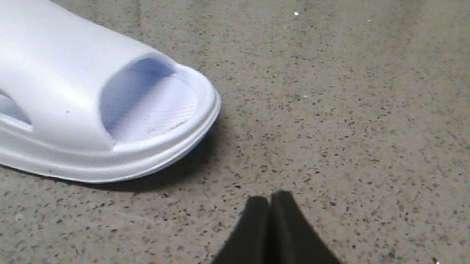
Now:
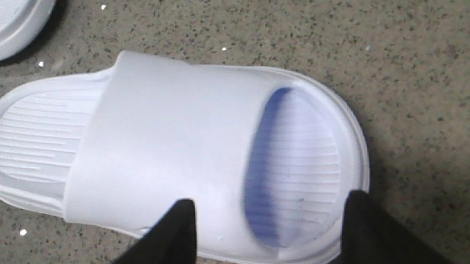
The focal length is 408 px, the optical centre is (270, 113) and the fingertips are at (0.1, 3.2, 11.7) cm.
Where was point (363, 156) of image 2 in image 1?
[215, 106]
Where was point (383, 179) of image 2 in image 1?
[226, 148]
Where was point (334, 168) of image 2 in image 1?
[189, 111]
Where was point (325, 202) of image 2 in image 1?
[173, 124]
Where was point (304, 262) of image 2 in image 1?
[135, 164]
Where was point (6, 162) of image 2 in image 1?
out of view
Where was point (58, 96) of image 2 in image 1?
out of view
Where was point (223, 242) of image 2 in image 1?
[68, 116]
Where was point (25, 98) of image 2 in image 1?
out of view
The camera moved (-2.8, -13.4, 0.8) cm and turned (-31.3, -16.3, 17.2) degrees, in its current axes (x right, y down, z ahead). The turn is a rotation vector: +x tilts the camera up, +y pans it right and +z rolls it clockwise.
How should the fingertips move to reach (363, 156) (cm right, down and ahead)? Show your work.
Same point in image 1: (215, 106)
Lens distortion: small
Without the rotation = (215, 106) rotated by (31.3, 16.3, -17.2) degrees = (296, -141)
Shift in y = -141 - 156 = -297 px
Pixels from centre = -141 - 113 = -254 px
Depth = (focal length * move down - pixels from centre * move ahead) / shift = (408 * (-13.4) - (-254) * 0.8) / (-297) = (-5467.2 - (-203.2)) / (-297) = -5264 / (-297) = 17.7 cm
Right of the camera = (x - centre x) * depth / focal length = (363 - 270) * 17.7 / 408 = 4.0 cm
Down from the camera = (y - centre y) * depth / focal length = (156 - 113) * 17.7 / 408 = 1.9 cm
Offset = (right, down, depth) - fingertips = (4.0, 1.9, 17.7) - (0.1, 3.2, 11.7) = (3.9, -1.3, 6.0) cm
Would closing now pinch that exact spot? no
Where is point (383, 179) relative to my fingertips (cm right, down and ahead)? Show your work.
Same point in image 1: (226, 148)
Lens distortion: small
Without the rotation = (226, 148) rotated by (31.3, 16.3, -17.2) degrees = (323, -94)
Shift in y = -94 - 179 = -273 px
Pixels from centre = -94 - 113 = -207 px
Depth = (focal length * move down - pixels from centre * move ahead) / shift = (408 * (-13.4) - (-207) * 0.8) / (-273) = (-5467.2 - (-165.6)) / (-273) = -5301.6 / (-273) = 19.4 cm
Right of the camera = (x - centre x) * depth / focal length = (383 - 270) * 19.4 / 408 = 5.4 cm
Down from the camera = (y - centre y) * depth / focal length = (179 - 113) * 19.4 / 408 = 3.1 cm
Offset = (right, down, depth) - fingertips = (5.4, 3.1, 19.4) - (0.1, 3.2, 11.7) = (5.3, -0.1, 7.7) cm
Would closing now pinch that exact spot? no
